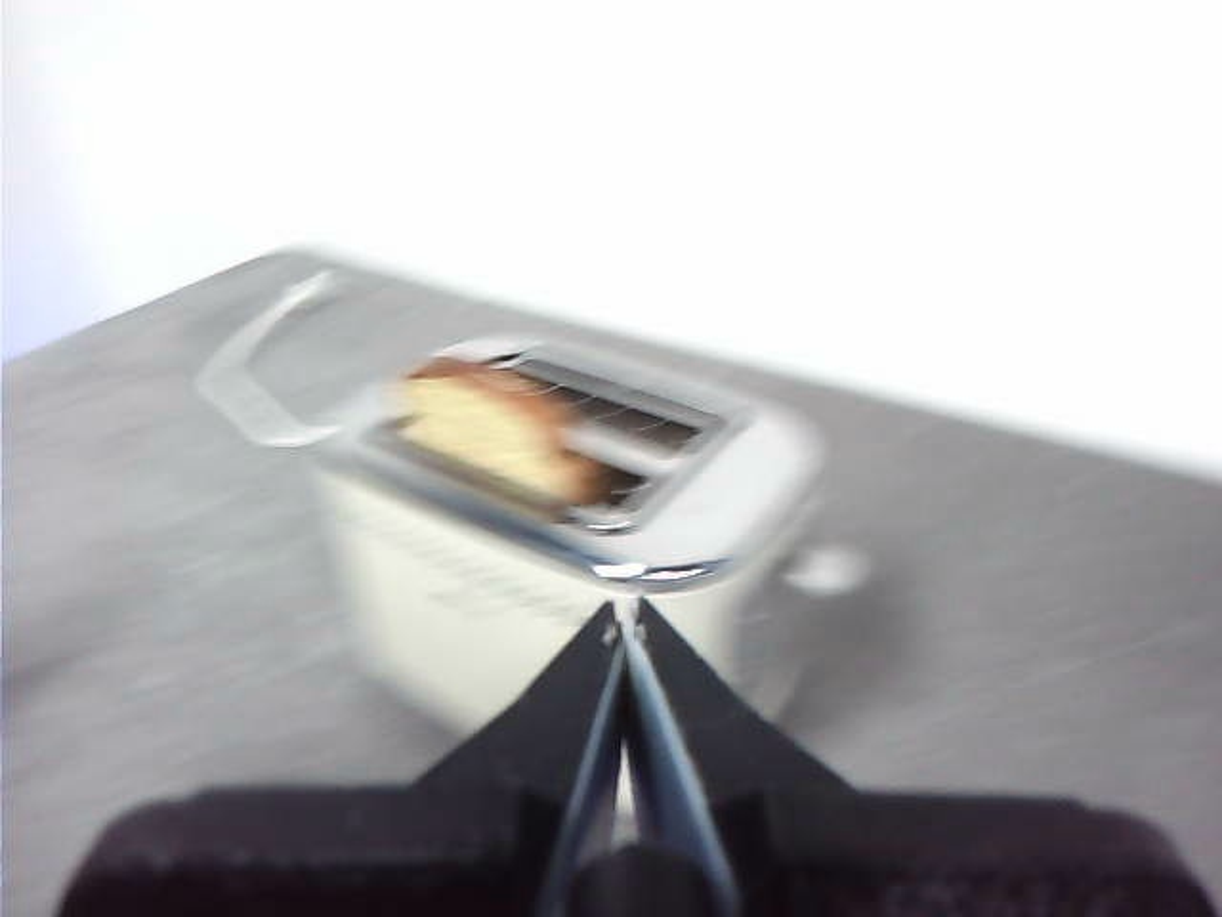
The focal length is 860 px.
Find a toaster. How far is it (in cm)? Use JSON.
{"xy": [468, 581], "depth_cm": 42.0}
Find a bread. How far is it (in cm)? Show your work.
Position in the image: (493, 421)
Opposite edges: (403, 378), (604, 475)
Apparent span = √((604 − 403)² + (475 − 378)²) = 223 px
Physical span ≈ 11.0 cm
Distance = focal length × physical span / apparent span = 860 × 11.0 / 223 = 42.4 cm
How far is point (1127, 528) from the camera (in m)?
0.63
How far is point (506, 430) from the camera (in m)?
0.40
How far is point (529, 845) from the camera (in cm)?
6.1
